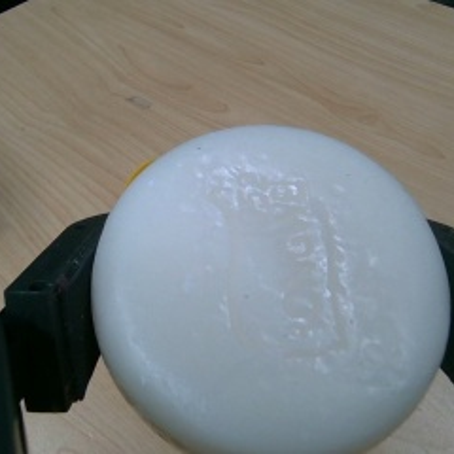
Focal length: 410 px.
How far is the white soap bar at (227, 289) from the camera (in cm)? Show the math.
True size ≈ 6.3 cm
Endpoints: (93, 289), (447, 289)
Apparent size = 447 − 93 = 354 px
Distance from the camera = focal length × true size ÷ apparent size = 410 × 6.3 ÷ 354 = 7.3 cm
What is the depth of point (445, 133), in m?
0.286
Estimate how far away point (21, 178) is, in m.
0.291
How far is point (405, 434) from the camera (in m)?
0.183
